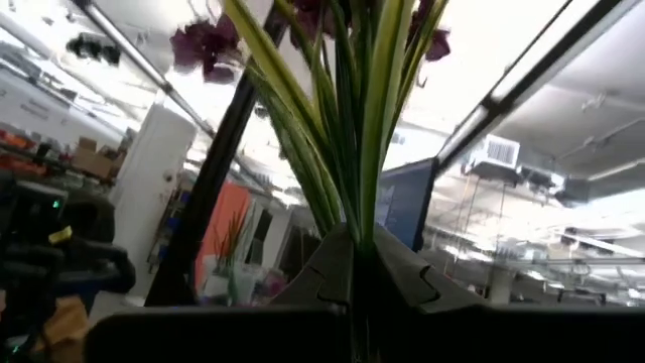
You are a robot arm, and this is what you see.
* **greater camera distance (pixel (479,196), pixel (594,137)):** Pixel (479,196).
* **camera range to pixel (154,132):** 3.78m.
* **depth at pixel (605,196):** 3.61m.
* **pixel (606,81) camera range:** 2.53m.
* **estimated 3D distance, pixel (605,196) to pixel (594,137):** 0.88m.
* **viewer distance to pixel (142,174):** 3.67m.
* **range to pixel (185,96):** 3.88m.
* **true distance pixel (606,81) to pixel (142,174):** 4.50m.
